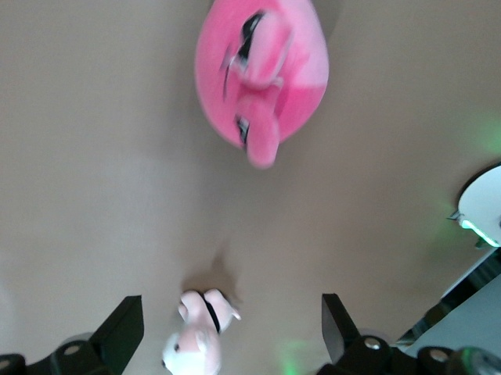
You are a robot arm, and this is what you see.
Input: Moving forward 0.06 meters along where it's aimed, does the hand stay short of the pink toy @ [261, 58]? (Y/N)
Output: Y
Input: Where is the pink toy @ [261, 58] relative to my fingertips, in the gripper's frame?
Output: Right by 19 millimeters / up by 153 millimeters / forward by 93 millimeters
